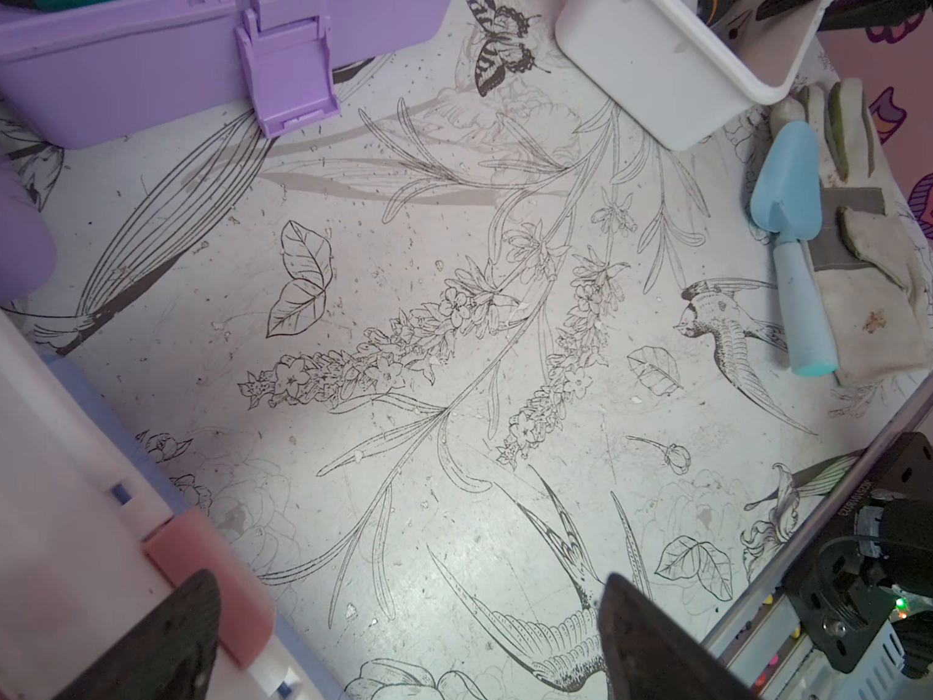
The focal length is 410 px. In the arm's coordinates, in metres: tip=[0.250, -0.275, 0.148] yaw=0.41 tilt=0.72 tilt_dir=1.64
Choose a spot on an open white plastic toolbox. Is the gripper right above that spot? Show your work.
Open white plastic toolbox: pixel (665, 69)
Spot straight below the gripper: (342, 515)
Gap right in the image ≈ 0.209 m
Gap up in the image ≈ 0.273 m
Image right, in the arm's axes = (cos(yaw), sin(yaw)) = (cos(0.41), sin(0.41)) = (0.917, 0.399)
Image up, in the arm's axes = (-sin(yaw), cos(yaw)) = (-0.399, 0.917)
Move = gap right × image right + gap up × image up = 0.209 × (0.917, 0.399) + 0.273 × (-0.399, 0.917) = (0.083, 0.334) m
Goal = tip + move = (0.250, -0.275) + (0.083, 0.334) = (0.333, 0.059) m
Length of the move = √(0.083² + 0.334²) = 0.344 m
Lined up (within 0.02 m)? 0.344 ≥ 0.02, so no
